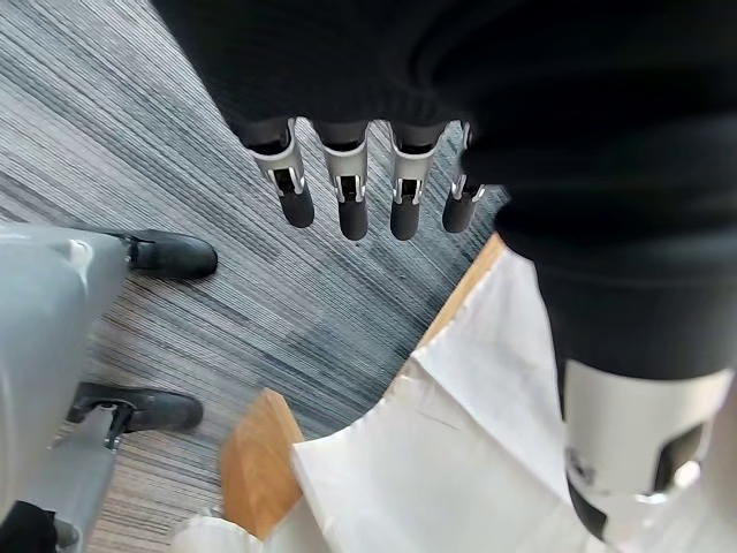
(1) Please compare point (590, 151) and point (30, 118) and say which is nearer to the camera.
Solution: point (590, 151)
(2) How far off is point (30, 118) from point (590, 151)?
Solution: ~62.3 centimetres
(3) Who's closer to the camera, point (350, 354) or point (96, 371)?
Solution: point (96, 371)
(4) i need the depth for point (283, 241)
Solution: ~58.5 centimetres
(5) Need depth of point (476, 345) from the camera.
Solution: ~35.4 centimetres
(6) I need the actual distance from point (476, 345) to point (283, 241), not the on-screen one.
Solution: ~36.6 centimetres
